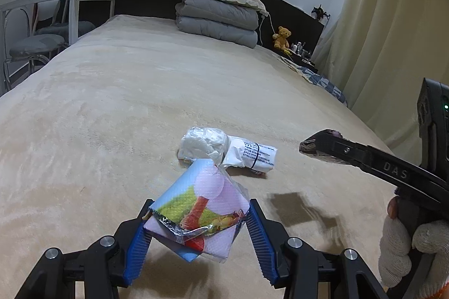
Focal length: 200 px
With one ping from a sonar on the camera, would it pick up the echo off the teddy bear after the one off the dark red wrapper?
yes

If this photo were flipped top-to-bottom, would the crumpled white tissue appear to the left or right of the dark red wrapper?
left

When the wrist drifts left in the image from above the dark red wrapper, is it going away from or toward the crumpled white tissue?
toward

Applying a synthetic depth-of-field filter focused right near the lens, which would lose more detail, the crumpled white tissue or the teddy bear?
the teddy bear

